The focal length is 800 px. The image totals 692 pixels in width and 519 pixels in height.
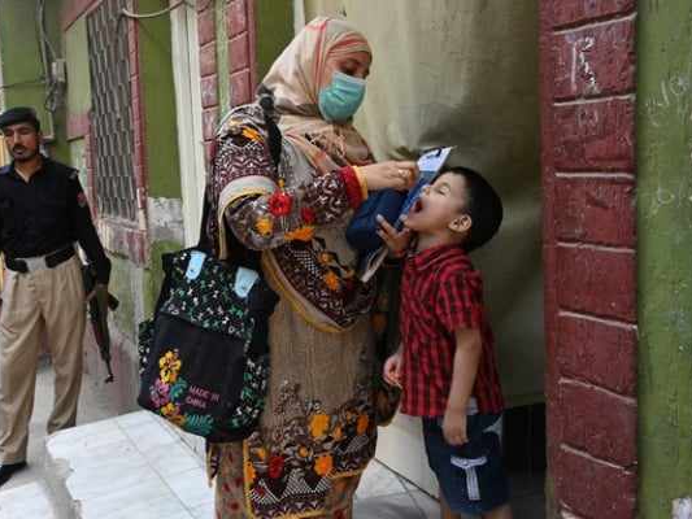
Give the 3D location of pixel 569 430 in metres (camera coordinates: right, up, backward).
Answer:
(0.43, -0.33, -1.55)

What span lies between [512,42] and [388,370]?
92 cm

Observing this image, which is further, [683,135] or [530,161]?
[530,161]

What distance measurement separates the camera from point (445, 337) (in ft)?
6.05

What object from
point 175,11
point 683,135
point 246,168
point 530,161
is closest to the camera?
point 683,135

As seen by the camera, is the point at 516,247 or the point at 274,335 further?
the point at 516,247

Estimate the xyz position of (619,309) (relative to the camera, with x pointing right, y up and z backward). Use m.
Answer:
(0.49, -0.09, -1.41)

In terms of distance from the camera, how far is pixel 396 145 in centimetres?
238

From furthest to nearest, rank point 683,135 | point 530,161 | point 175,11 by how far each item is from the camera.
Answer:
point 175,11
point 530,161
point 683,135

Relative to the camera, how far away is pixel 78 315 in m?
4.63

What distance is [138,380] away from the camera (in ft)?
17.0

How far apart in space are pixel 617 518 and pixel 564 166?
0.66 metres

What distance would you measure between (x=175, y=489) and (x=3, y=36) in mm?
5257

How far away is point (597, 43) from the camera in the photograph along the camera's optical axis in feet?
4.58

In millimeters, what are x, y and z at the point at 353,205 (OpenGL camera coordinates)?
(17, 119, -1760)

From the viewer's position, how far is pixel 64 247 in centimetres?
452

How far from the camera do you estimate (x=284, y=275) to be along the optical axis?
1.91m

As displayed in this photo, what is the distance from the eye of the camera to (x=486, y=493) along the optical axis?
1984 mm

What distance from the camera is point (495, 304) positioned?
7.80 feet

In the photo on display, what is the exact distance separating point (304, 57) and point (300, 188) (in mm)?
359

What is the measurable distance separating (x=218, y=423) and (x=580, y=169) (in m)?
1.01

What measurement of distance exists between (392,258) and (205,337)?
0.51 metres
